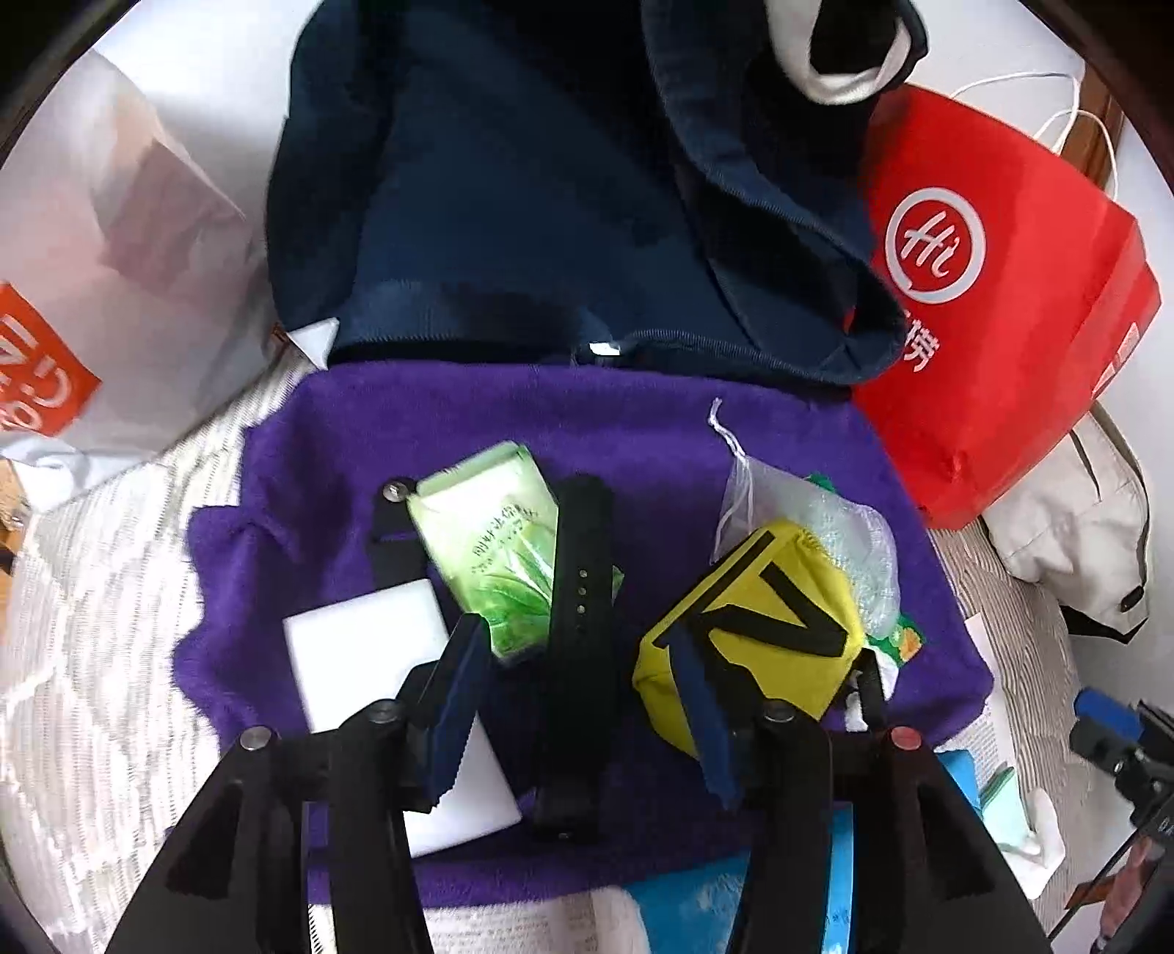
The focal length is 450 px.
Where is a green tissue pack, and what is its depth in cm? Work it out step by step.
Pixel: (491, 541)
Opposite edges: (445, 583), (558, 524)
Size in the image = √((558 - 445)² + (583 - 524)²) = 127 px
Actual size ≈ 4.6 cm
Distance from the camera = focal length · actual size / size in the image = 450 · 4.6 / 127 = 16.3 cm
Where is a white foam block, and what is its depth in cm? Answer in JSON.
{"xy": [351, 660], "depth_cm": 11.6}
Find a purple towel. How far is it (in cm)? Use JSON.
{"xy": [659, 439], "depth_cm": 23.3}
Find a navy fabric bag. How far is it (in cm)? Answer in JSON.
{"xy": [514, 185], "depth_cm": 20.2}
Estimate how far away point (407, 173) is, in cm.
18.5
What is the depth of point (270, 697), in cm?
11.2
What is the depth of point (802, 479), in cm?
23.7
